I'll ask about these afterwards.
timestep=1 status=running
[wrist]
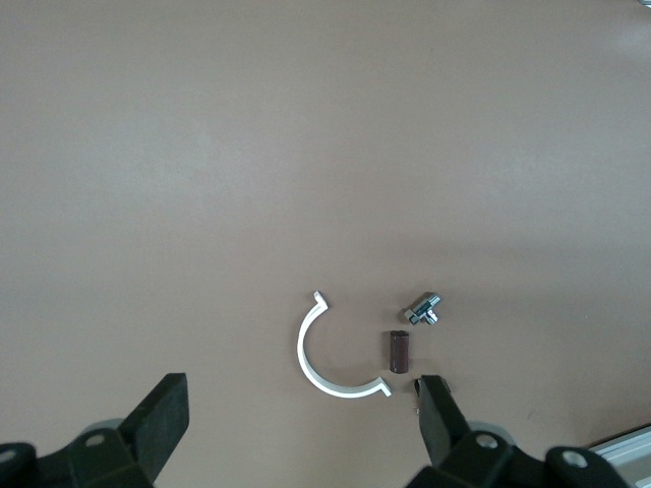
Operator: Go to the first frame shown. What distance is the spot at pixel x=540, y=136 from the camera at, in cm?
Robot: 59.8 centimeters.
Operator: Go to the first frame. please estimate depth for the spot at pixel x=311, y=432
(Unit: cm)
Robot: 64.4 centimeters.
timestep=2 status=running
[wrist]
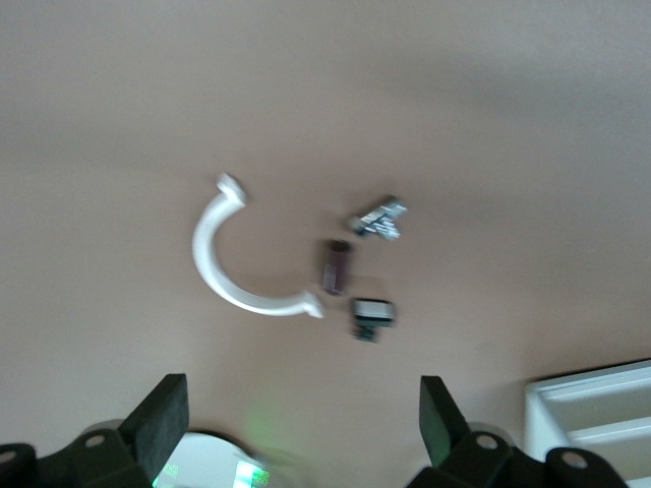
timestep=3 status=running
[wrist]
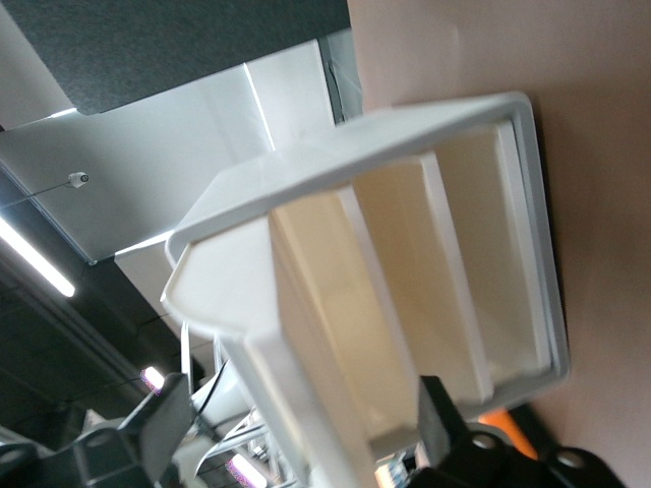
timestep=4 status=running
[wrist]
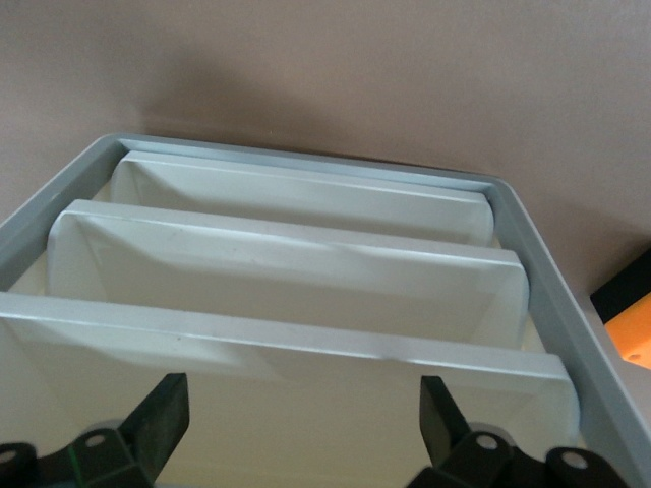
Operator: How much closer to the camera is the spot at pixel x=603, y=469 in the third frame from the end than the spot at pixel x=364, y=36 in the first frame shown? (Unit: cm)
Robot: 48.3 centimeters.
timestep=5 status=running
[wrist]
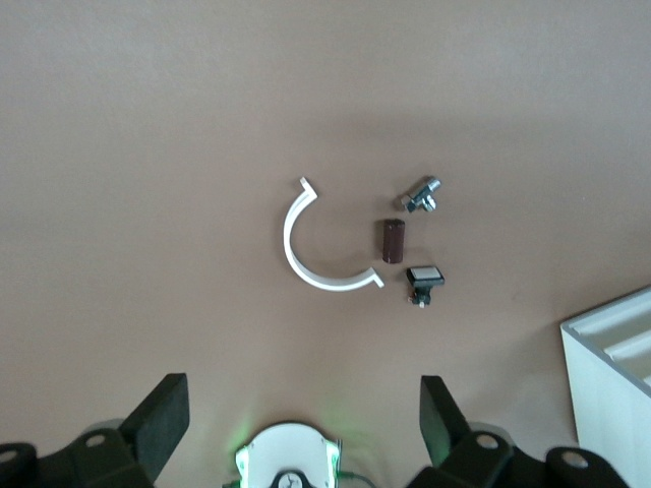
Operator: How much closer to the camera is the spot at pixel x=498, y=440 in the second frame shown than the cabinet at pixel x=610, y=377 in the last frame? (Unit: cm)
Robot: 48.7 centimeters.
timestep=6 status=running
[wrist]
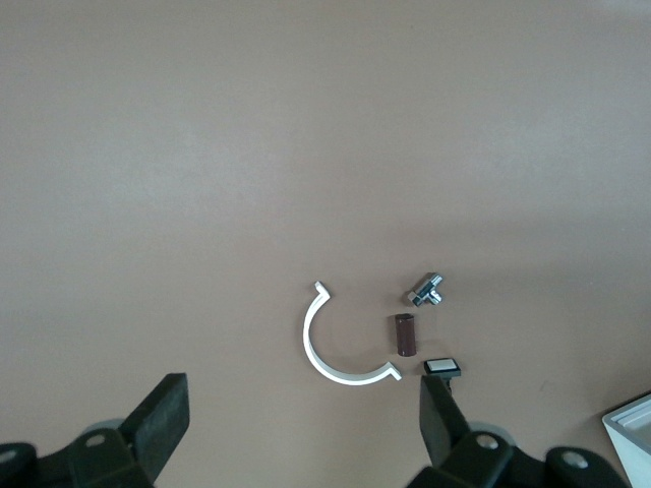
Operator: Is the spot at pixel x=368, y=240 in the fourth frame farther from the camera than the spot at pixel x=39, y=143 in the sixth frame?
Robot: No.
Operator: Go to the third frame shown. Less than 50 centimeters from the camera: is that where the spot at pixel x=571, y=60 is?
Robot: Yes.
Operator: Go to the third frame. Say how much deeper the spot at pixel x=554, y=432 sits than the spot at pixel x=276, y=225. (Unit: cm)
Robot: 14.8 centimeters.
